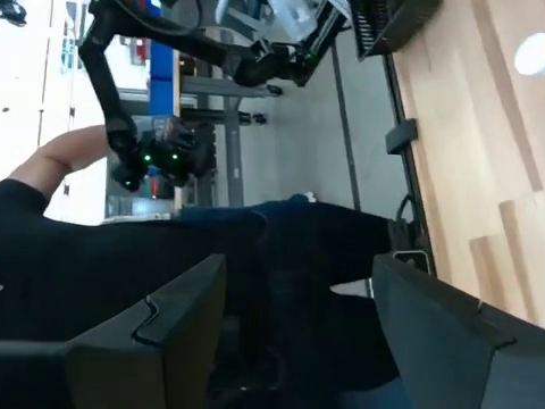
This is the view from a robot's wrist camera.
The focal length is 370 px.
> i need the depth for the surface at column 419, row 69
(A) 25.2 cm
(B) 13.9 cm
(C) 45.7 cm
(C) 45.7 cm
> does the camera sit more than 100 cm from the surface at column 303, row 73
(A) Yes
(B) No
(B) No
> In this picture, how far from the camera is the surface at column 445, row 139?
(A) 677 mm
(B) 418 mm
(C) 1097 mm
(B) 418 mm
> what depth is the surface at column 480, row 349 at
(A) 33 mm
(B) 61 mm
(B) 61 mm
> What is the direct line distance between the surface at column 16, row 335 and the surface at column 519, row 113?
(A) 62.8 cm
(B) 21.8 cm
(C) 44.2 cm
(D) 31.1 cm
(A) 62.8 cm
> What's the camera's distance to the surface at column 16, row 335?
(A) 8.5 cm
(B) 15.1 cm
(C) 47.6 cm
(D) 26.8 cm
(C) 47.6 cm
